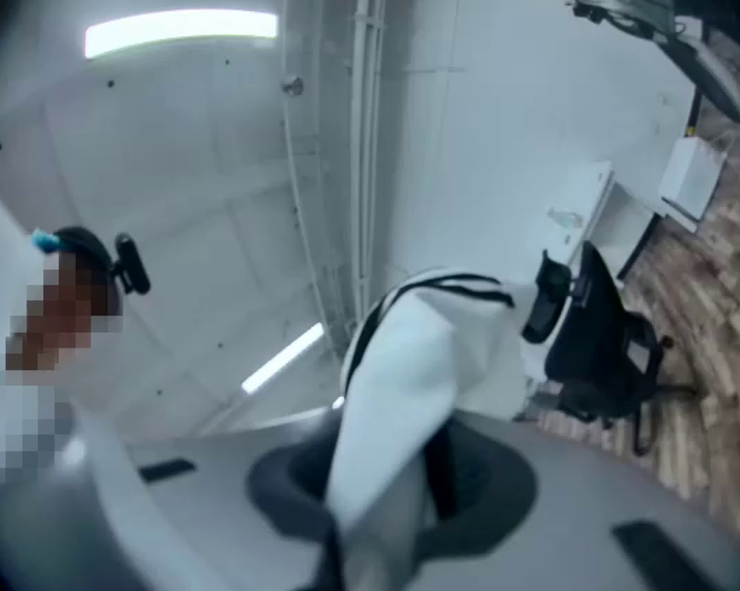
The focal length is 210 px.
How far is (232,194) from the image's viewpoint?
2089mm

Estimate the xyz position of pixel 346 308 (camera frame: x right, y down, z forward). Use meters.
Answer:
(-0.456, 0.239, 4.033)

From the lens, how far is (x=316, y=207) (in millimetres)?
3054

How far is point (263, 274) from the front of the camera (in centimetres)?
283.6

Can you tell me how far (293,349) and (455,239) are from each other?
2.37 metres

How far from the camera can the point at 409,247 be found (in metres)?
2.76

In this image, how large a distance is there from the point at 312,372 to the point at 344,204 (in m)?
3.29

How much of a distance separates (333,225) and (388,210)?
3.403ft

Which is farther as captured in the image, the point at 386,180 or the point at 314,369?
the point at 314,369

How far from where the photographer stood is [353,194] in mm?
2155

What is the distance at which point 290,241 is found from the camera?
2.96 meters

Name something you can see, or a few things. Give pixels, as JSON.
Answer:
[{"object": "cloth", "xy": [403, 370]}]

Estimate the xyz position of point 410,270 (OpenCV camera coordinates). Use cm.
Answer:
(57.2, -36.1, 293.8)

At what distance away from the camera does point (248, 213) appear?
7.768ft

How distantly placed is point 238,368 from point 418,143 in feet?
12.66

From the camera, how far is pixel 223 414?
2.77 metres

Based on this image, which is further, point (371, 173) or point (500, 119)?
point (371, 173)

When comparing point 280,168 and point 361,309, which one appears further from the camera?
point 361,309
